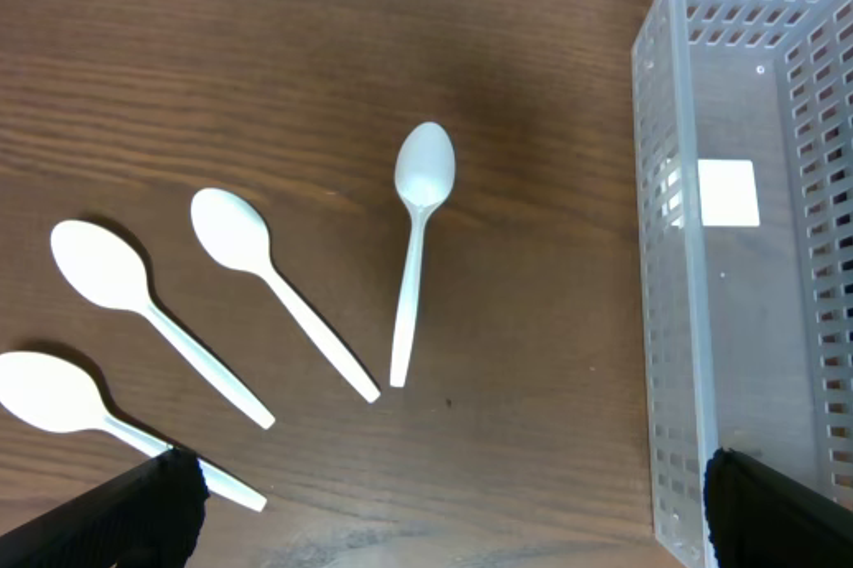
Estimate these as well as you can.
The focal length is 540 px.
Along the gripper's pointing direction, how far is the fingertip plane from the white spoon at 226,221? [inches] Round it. about 9 in
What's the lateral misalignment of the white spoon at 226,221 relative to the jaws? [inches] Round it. 5 in to the left
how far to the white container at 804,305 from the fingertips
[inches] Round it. about 13 in
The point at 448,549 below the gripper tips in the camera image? yes
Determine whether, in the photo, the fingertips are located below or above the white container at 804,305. below
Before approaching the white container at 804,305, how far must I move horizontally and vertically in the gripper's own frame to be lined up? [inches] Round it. 9 in to the right, 3 in down
